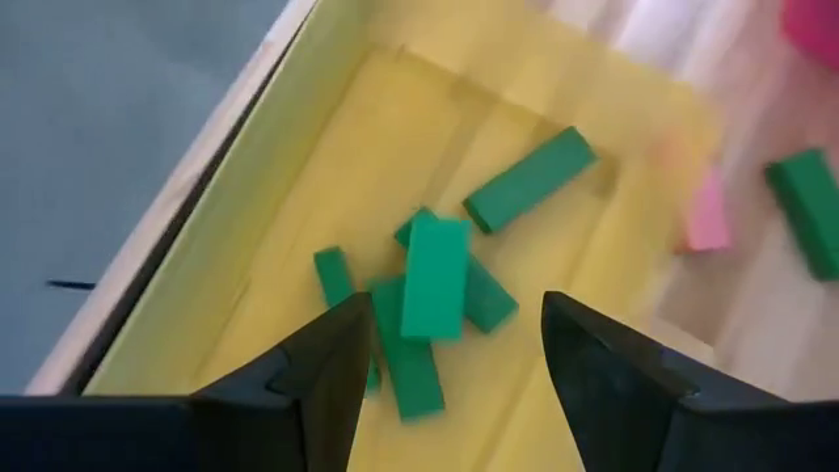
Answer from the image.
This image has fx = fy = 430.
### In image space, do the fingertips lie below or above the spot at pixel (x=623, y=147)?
Below

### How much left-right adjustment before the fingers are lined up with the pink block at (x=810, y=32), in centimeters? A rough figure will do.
23 to the right

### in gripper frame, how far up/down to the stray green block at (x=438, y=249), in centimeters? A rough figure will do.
2 down

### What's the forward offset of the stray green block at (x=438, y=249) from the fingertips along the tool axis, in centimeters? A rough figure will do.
10

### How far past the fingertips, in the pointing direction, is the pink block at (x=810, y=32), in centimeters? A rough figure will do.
19

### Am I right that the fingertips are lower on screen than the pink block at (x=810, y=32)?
Yes

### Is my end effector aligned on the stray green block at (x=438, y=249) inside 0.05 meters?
Yes

